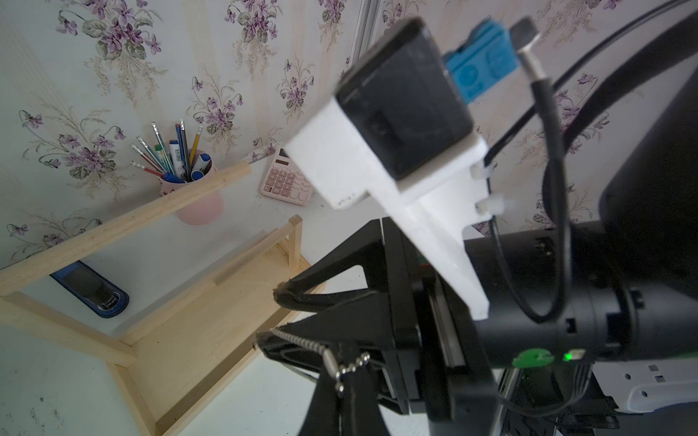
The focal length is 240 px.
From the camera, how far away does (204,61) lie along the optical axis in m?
0.46

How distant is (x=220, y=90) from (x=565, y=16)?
0.67 meters

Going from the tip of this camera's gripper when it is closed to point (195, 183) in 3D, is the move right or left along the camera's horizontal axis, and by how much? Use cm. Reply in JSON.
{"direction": "left", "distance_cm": 16.6}

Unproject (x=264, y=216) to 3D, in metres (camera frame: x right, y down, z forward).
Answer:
(-0.183, 0.003, 0.560)

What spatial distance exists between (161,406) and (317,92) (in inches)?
28.36

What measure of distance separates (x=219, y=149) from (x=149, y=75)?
0.19 meters

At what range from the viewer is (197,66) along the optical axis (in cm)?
46.0

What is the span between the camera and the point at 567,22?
1.458 feet

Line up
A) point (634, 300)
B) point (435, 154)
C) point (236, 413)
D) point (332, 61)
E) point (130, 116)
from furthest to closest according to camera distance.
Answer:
point (332, 61) > point (130, 116) > point (236, 413) > point (634, 300) > point (435, 154)

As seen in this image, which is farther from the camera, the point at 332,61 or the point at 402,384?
the point at 332,61

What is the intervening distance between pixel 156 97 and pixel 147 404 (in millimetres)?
459

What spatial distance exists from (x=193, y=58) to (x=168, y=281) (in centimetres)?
38.2

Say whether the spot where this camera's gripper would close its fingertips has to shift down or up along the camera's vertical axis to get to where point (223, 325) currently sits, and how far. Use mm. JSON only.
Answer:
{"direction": "down", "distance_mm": 125}

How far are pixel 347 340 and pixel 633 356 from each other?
0.357 ft

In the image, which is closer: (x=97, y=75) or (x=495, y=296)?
(x=495, y=296)

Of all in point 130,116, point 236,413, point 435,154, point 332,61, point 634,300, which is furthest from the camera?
point 332,61

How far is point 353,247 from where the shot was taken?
0.441 ft

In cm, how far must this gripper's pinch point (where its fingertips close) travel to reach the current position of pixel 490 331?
5.8

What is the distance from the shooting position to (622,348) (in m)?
0.09

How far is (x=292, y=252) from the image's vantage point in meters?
0.45

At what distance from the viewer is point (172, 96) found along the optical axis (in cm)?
45.9

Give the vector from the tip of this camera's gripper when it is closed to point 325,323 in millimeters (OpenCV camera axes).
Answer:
(-9, -5, 14)

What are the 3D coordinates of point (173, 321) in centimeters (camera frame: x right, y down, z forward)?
(-28.1, 16.3, 40.2)

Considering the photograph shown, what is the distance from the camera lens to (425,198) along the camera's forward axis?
3.24 inches

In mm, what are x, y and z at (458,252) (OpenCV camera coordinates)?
(41, 13, 88)

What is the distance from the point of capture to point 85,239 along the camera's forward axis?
8.43 inches

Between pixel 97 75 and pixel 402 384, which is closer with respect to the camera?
pixel 402 384
